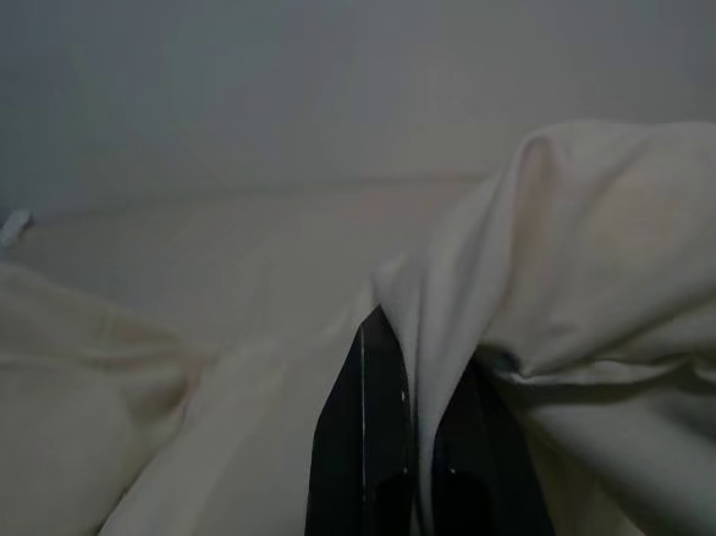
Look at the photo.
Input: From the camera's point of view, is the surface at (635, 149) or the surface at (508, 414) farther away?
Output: The surface at (635, 149)
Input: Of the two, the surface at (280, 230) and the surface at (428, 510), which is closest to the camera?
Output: The surface at (428, 510)
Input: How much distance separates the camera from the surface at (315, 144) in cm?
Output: Approx. 87.8 cm
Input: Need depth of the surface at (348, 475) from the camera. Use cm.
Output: Approx. 6.7 cm
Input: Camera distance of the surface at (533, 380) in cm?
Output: Approx. 8.1 cm
